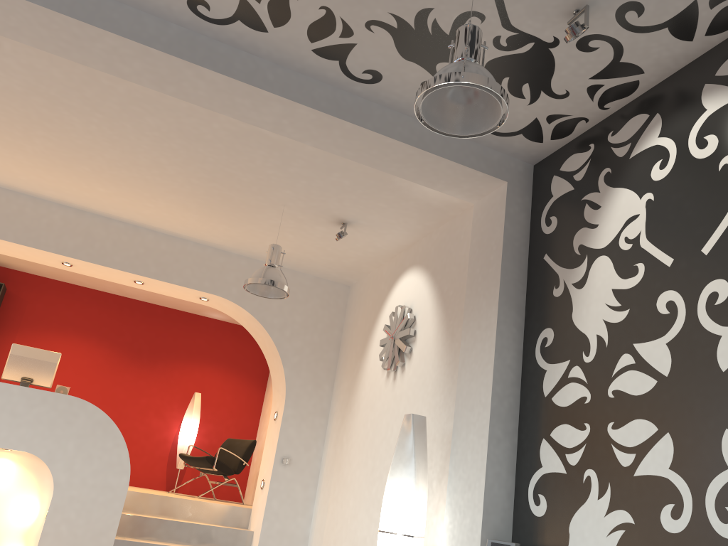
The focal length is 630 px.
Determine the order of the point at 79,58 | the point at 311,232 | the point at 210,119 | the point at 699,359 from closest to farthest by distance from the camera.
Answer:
the point at 699,359
the point at 79,58
the point at 210,119
the point at 311,232

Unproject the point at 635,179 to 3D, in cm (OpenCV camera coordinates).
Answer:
(144, -50, 334)

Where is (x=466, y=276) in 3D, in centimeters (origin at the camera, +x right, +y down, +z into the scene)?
(77, 2, 474)

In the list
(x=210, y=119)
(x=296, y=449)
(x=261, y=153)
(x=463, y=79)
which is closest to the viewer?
(x=463, y=79)

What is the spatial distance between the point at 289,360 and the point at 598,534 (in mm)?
4197

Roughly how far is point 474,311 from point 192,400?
19.3 ft

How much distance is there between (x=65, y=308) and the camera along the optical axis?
8.71 meters

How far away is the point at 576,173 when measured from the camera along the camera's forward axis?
3830 mm

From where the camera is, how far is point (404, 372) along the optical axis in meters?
5.29

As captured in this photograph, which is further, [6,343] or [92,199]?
[6,343]

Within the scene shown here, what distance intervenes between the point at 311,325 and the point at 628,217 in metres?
4.16

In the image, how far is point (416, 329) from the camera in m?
5.28

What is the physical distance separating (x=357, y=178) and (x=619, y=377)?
8.23 feet

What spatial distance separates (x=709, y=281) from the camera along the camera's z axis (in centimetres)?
274

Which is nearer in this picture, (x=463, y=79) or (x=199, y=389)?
(x=463, y=79)

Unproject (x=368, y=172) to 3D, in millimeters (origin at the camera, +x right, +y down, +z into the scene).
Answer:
(35, -752, 4713)

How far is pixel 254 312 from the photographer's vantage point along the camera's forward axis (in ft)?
21.9

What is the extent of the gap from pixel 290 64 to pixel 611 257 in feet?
6.90

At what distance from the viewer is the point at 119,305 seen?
354 inches

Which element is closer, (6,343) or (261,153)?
(261,153)

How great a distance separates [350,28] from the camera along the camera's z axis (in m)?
3.33

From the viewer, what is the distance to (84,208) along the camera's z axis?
619cm

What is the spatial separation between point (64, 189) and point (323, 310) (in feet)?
9.36
